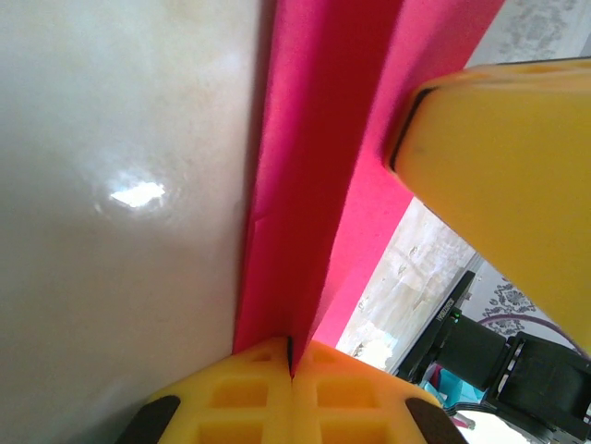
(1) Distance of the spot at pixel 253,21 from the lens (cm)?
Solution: 4.8 centimetres
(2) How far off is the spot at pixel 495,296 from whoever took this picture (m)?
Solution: 0.670 metres
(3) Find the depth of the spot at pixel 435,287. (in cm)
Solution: 28.9 centimetres
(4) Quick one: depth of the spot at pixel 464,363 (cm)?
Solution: 37.5 centimetres
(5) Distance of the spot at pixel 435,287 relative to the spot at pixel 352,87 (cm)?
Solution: 27.1 centimetres
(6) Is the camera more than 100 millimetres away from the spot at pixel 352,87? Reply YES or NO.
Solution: NO
